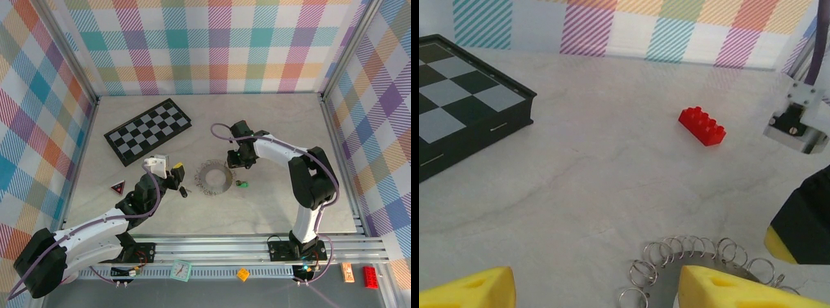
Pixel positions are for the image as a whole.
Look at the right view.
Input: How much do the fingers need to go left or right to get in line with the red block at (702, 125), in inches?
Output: right by 6.0 inches
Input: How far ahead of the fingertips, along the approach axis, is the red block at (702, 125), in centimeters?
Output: ~36.1 centimeters
